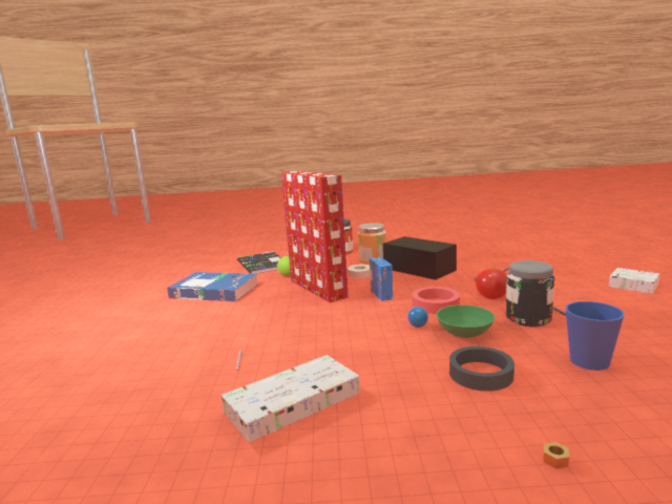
Operator: the depth at the box at (381, 278)?
Robot: ~103.1 centimetres
Operator: I'm wondering how far the book at (213, 287) is from the box at (381, 278).
Robot: ~40.6 centimetres
Operator: how far away is the surface at (447, 215) from the camera in this shot
Robot: ~194.3 centimetres
Operator: What depth does the camera see the book at (213, 287) at?
Robot: ~112.3 centimetres
Operator: camera to the surface at (5, 303) distance pls
Robot: ~118.4 centimetres
Operator: I'd like the distance from the camera to the surface at (264, 228).
Robot: ~191.7 centimetres
Operator: Relative to the camera, is the surface at (407, 216) nearer than the surface at (334, 376)? Return a boolean.
Robot: false
